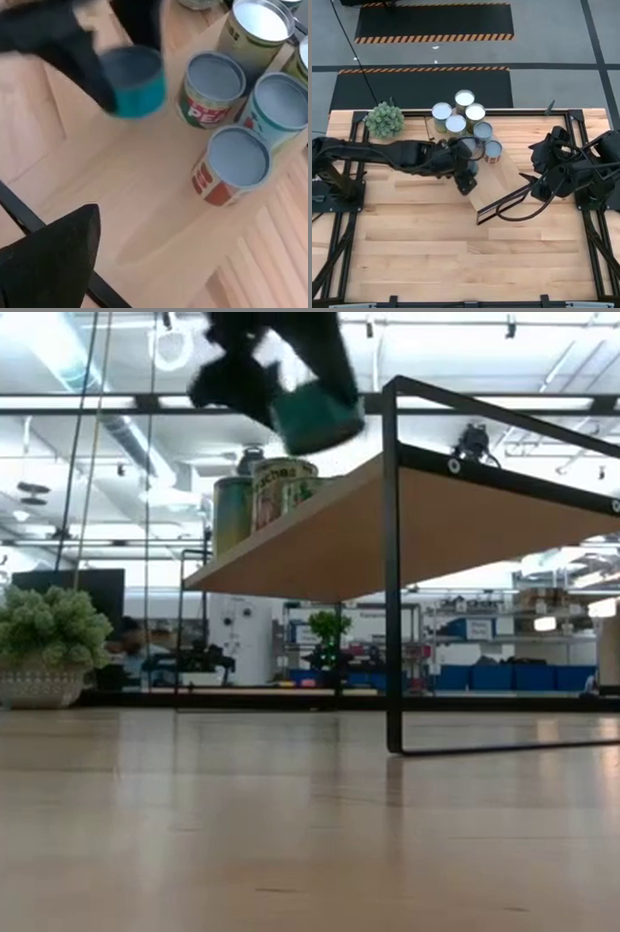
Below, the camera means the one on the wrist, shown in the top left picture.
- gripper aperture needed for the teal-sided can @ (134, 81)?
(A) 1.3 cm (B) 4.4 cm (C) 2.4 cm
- (B)
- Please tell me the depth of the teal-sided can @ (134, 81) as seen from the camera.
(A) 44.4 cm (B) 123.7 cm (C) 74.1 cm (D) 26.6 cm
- (D)
